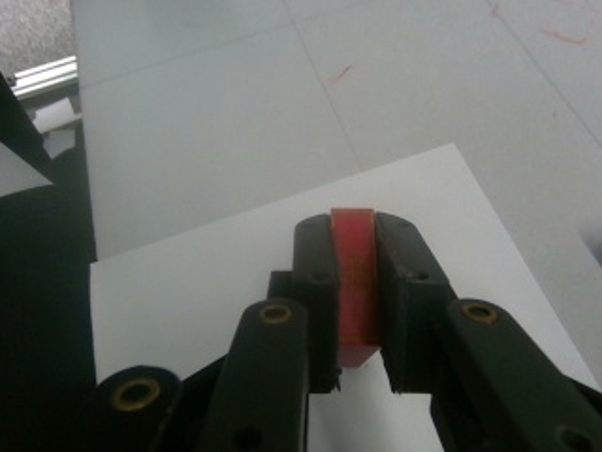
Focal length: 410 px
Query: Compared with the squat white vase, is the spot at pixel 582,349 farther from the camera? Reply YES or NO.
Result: The camera can't see the squat white vase from here.
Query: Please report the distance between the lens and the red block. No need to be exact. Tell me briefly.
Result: I'd estimate 94 millimetres.
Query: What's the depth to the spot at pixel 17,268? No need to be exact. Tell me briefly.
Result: 160 millimetres from the camera.
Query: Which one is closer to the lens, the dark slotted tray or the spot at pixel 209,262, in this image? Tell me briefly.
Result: I'd need a view that shows the dark slotted tray, and this one doesn't.
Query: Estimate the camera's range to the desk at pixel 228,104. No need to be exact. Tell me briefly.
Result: About 183 millimetres.
